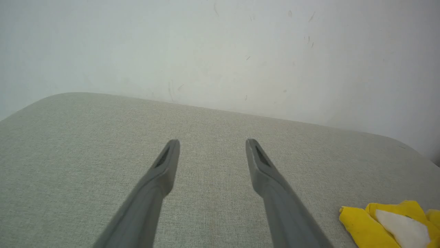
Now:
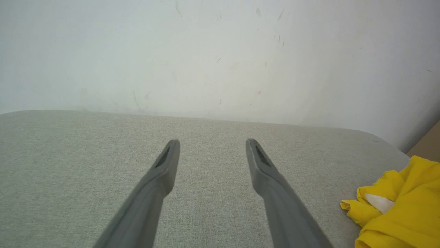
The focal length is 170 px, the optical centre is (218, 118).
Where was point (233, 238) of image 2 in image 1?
[250, 212]
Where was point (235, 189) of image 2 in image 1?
hidden
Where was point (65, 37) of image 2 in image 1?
[113, 30]
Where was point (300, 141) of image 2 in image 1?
[321, 141]
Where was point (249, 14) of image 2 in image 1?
[280, 16]
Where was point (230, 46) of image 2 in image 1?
[259, 46]
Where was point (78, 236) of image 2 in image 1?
[123, 191]
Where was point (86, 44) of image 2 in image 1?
[130, 37]
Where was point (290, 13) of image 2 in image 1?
[322, 16]
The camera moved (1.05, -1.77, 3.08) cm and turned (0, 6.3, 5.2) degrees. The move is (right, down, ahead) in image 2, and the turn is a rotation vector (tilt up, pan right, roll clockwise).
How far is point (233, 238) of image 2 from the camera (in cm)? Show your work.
In image 1: (250, 212)
Lens distortion: small
Corrected for the turn = (250, 212) rotated by (0, -6.3, -5.2) degrees = (239, 208)
Parallax in y = 208 − 238 = -30 px
Pixels from centre = 208 − 118 = 90 px
Depth = (focal length × move down − pixels from centre × move ahead) ÷ parallax = (170 × (-1.77) − 90 × 3.08) ÷ (-30) = (-300.9 − 277.2) ÷ (-30) = -578.1 ÷ (-30) = 19.3 cm
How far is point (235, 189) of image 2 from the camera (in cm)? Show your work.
In image 1: hidden, so can't triangulate
Depth by eye ≈ 24.1 cm
